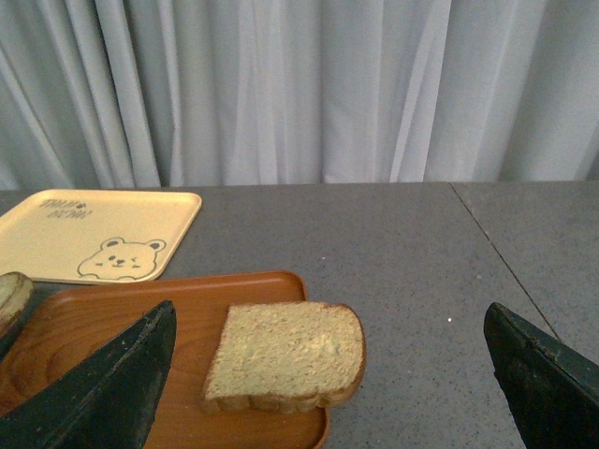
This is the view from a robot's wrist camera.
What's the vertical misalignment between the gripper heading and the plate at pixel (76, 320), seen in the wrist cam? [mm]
226 mm down
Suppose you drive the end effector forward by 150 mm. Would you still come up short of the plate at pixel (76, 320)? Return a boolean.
true
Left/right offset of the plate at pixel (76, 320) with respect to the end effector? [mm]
258 mm to the left
